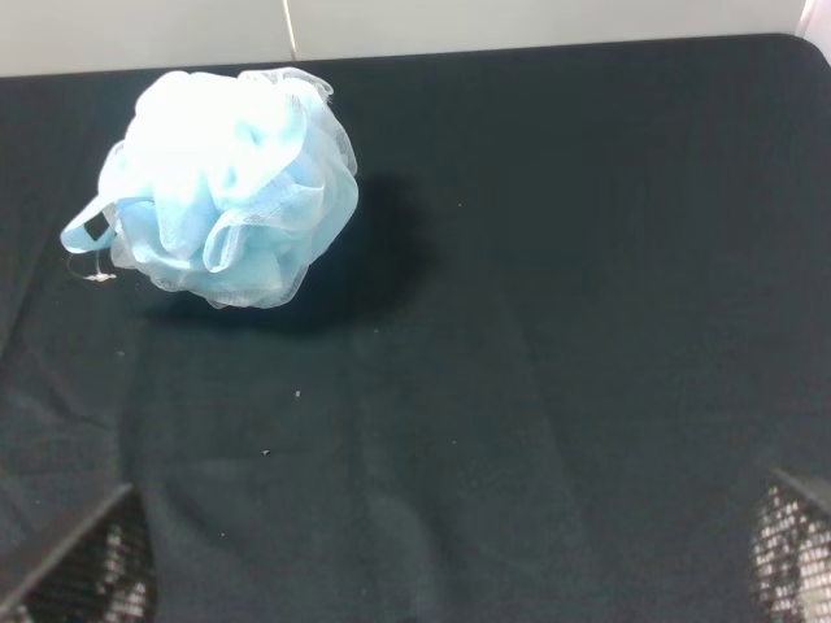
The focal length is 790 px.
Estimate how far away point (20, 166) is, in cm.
56.2
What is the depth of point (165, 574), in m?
0.367
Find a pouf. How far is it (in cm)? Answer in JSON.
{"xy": [227, 186], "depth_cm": 41.0}
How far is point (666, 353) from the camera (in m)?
0.440
